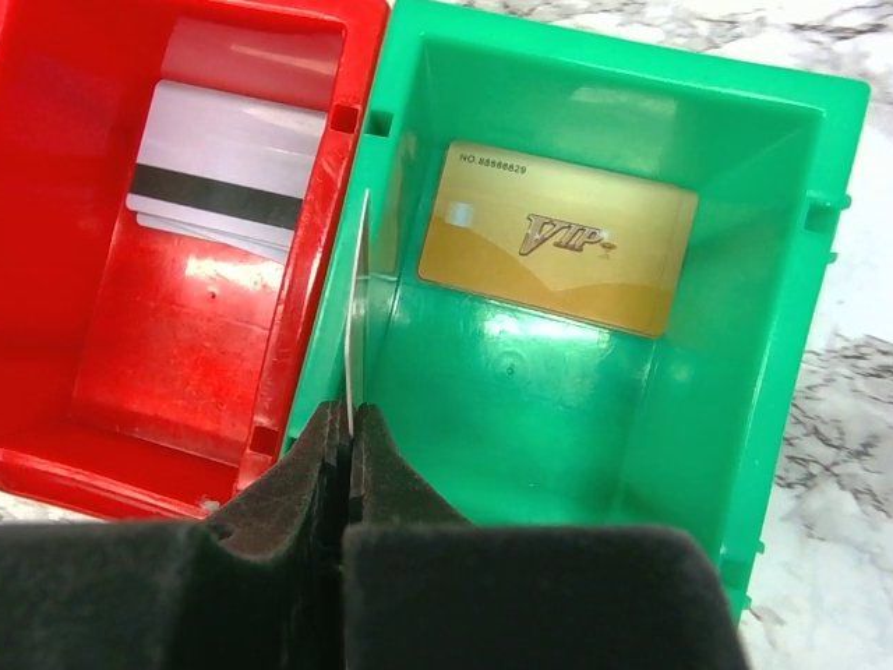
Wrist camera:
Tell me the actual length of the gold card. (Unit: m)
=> 0.091 metres
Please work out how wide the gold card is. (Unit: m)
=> 0.053 metres
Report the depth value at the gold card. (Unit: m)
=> 0.221 metres
